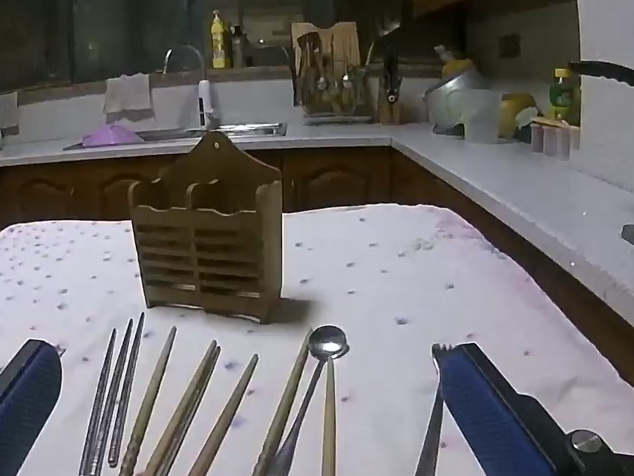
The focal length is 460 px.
<question>Measuring sideways from the wooden slatted utensil holder at (208, 220), which edge of the frame, left or right, could a ruler reach only in the longest distance?
A: left
B: right</question>
<answer>B</answer>
<question>To centre the wooden slatted utensil holder at (208, 220) in a zoomed-in view, which direction should the image itself be dragged, right or left?
A: right
B: left</question>
<answer>A</answer>
